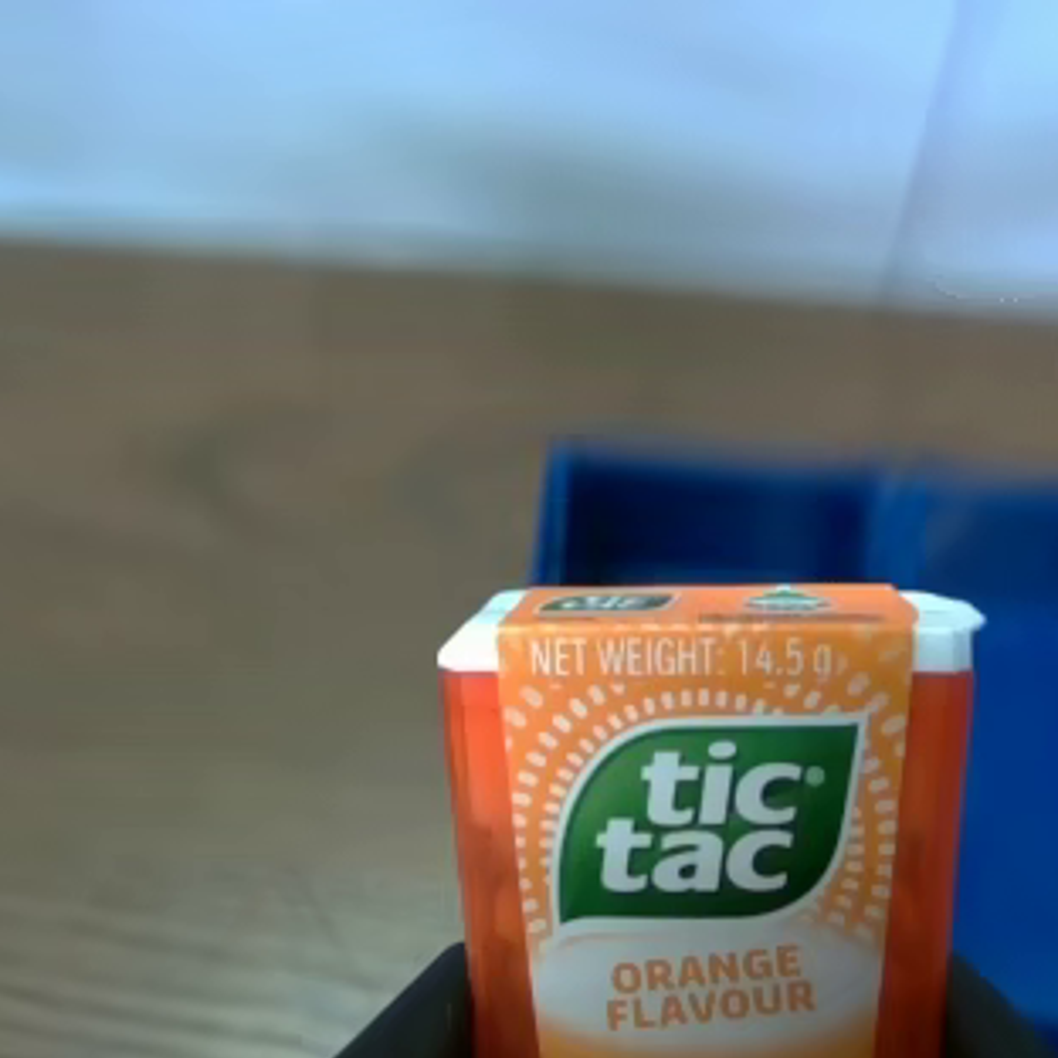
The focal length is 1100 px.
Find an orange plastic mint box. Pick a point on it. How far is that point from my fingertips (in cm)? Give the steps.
Where the fingertips would meet: pixel (687, 1020), depth ≈ 9.6 cm
Orange plastic mint box: pixel (703, 730), depth ≈ 7.4 cm
Ahead = object depth − fingertip depth = 7.4 − 9.6 = -2.2 cm
Right of the fingertips ≈ 0.1 cm
Down from the fingertips ≈ -2.8 cm
Straight-line distance = √(ahead² + right² + down²) = √((-2.2)² + 0.1² + (-2.8)²) = 3.6 cm
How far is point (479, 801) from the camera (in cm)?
7.6
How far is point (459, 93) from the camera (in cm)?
33.8
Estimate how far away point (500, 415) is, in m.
0.417
